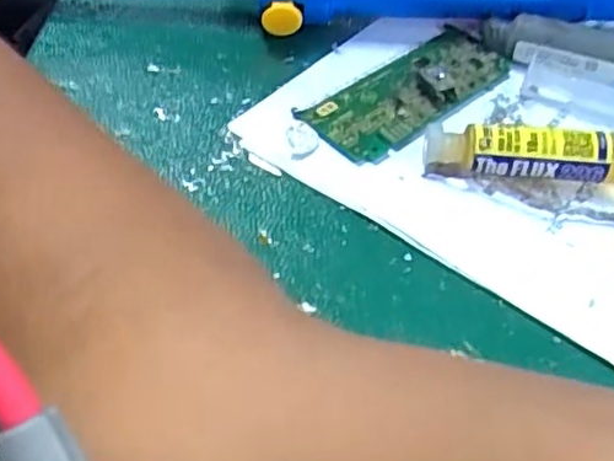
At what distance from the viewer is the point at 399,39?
11.97 inches

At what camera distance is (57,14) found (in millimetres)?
292

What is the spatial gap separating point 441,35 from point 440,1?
0.51 inches

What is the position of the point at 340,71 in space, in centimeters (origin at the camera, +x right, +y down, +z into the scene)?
(1.2, -6.1, 28.8)

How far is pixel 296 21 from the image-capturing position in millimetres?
287

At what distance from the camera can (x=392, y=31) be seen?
305 millimetres

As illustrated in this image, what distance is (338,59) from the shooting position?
29.3 cm

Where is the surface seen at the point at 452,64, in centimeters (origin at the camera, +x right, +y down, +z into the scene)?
(5.5, -6.4, 29.5)

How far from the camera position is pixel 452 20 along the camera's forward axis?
30.9cm

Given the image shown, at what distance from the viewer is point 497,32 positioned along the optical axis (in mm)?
301

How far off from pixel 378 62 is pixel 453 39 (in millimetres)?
35

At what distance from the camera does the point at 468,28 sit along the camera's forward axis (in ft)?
1.028

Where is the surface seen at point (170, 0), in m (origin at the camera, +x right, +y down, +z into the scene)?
(-0.055, -0.092, 0.297)

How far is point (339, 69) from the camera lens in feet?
0.950
